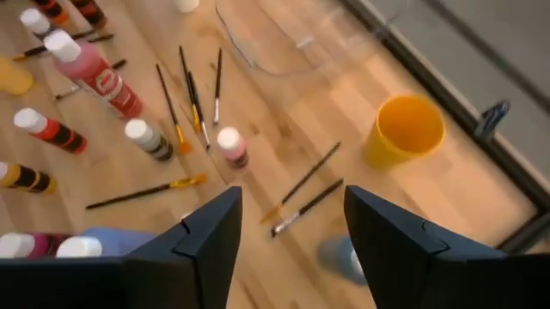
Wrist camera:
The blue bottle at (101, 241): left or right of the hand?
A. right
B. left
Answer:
B
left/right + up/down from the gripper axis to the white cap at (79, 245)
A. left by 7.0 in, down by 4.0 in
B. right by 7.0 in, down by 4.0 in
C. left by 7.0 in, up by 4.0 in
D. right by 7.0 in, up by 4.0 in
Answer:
A
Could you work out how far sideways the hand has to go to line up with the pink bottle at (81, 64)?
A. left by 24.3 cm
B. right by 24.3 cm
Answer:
A
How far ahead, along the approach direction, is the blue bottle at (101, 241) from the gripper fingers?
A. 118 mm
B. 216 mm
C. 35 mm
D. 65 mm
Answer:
A
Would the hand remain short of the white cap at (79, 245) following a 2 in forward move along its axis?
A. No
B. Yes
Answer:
B
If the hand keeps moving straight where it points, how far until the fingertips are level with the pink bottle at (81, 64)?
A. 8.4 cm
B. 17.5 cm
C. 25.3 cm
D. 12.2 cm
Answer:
C
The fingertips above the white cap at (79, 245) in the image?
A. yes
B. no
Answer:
A
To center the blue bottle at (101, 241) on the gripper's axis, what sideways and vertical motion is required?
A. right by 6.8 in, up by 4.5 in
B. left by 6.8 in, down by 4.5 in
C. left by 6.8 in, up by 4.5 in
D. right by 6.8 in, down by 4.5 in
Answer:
B
